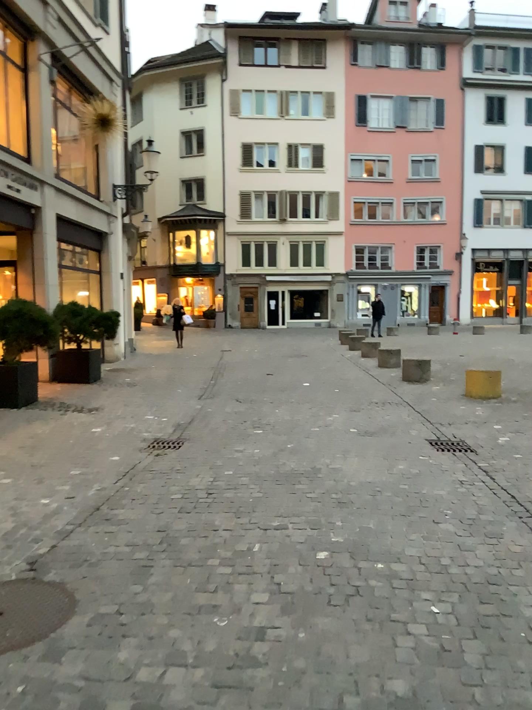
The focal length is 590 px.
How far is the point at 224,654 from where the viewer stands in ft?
7.77

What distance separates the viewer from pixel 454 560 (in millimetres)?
3258

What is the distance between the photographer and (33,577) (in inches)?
126

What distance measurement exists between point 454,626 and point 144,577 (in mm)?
1563

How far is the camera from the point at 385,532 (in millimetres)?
3670

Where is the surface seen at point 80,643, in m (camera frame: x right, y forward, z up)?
(-0.78, 2.51, -1.25)

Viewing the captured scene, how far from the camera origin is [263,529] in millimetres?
3748

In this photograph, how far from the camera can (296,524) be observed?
3832 millimetres

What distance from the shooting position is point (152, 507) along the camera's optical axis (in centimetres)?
425

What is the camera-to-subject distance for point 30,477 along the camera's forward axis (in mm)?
4965

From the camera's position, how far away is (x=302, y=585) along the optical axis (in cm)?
296

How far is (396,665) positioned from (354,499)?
2.06 meters

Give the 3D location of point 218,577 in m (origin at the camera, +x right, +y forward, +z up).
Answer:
(-0.24, 3.09, -1.20)

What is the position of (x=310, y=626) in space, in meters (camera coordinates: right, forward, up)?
(0.20, 2.56, -1.21)
